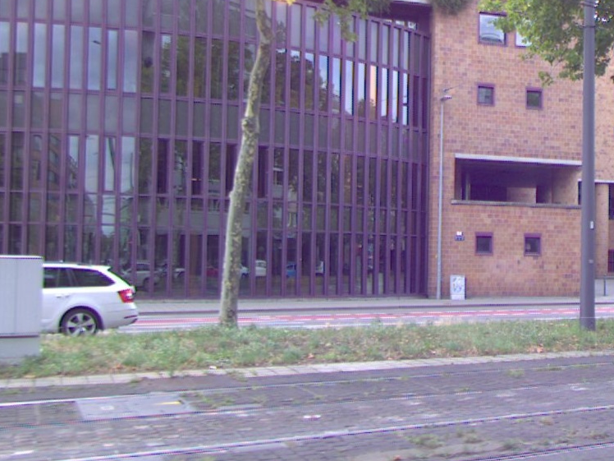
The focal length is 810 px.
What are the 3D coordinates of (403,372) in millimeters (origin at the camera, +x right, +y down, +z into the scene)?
(1298, 1825, 10789)

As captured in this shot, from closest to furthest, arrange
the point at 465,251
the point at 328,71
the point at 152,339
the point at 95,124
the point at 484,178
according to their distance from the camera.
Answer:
1. the point at 152,339
2. the point at 95,124
3. the point at 328,71
4. the point at 465,251
5. the point at 484,178

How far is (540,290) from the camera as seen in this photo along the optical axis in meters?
36.4

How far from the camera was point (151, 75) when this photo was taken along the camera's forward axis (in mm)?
31779

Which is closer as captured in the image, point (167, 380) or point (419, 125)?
point (167, 380)

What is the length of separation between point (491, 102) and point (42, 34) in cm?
1830

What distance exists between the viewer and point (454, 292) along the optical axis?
35.6 m

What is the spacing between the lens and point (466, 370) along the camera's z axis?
429 inches

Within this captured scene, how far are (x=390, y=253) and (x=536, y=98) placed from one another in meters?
9.93

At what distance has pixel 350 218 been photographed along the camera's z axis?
34.1 m

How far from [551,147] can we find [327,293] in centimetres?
1261

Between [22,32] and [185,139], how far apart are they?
21.3 ft

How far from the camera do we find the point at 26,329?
12.5 metres

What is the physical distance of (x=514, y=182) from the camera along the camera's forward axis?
5074 centimetres

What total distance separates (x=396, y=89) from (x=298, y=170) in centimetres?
606

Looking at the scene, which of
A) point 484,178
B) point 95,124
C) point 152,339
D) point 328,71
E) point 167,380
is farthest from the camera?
point 484,178

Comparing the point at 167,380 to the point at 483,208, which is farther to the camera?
the point at 483,208

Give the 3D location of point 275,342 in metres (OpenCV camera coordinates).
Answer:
(-0.45, 1.71, 13.29)

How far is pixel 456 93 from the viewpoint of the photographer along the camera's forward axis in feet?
119

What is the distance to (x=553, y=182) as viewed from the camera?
38.6m

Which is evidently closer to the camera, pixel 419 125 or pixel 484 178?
pixel 419 125

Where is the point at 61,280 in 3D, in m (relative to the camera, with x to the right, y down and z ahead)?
(-4.45, 0.90, 16.39)

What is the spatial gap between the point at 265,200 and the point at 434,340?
1973cm
